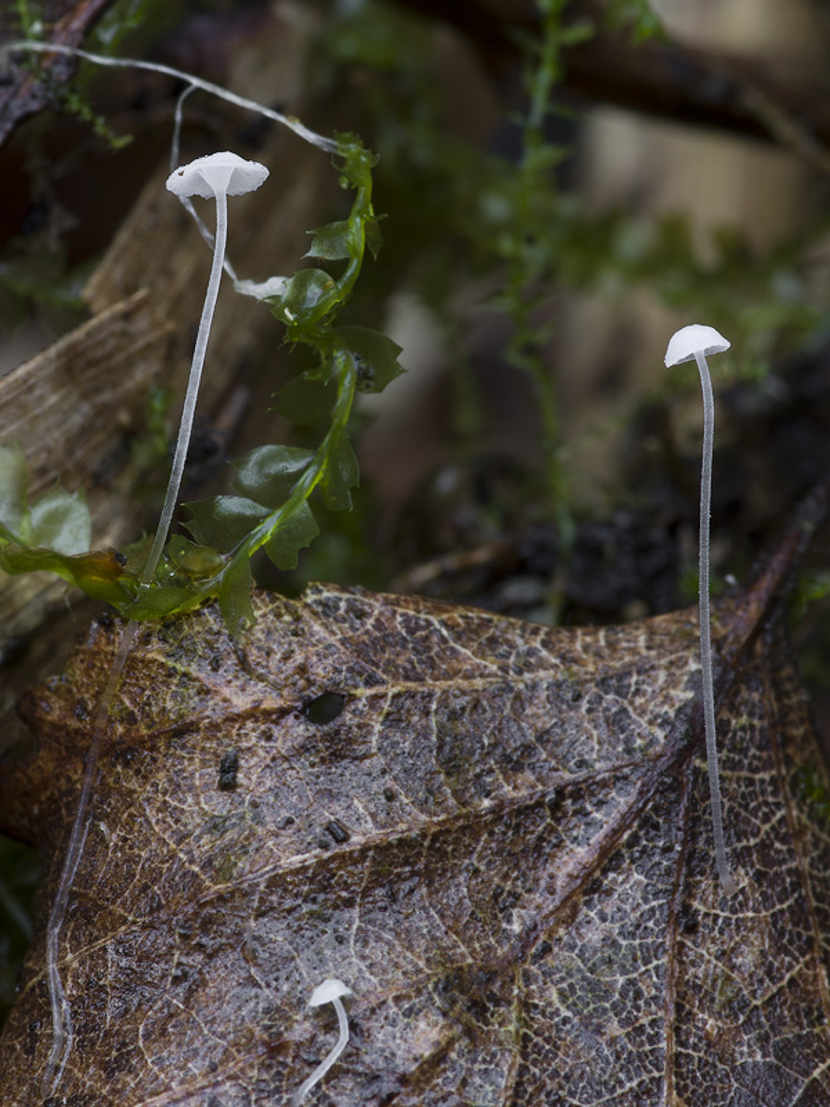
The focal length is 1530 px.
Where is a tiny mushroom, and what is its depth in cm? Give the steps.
Pixel: (674, 356)
Endpoints: (695, 323), (728, 891)
Span in pixels = √((728 − 695)² + (891 − 323)²) = 569 px
True span ≈ 2.5 cm
Distance = focal length × true span ÷ span in pixels = 1530 × 2.5 ÷ 569 = 6.7 cm
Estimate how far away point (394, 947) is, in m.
0.07
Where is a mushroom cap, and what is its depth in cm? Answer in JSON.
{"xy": [217, 176], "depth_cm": 6.6}
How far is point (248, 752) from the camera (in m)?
0.07
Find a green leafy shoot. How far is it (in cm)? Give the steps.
Pixel: (306, 406)
Endpoints: (223, 613), (372, 157)
Span in pixels = √((372 − 223)² + (613 − 157)²) = 480 px
True span ≈ 2.2 cm
Distance = focal length × true span ÷ span in pixels = 1530 × 2.2 ÷ 480 = 7.0 cm
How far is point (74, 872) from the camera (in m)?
0.07
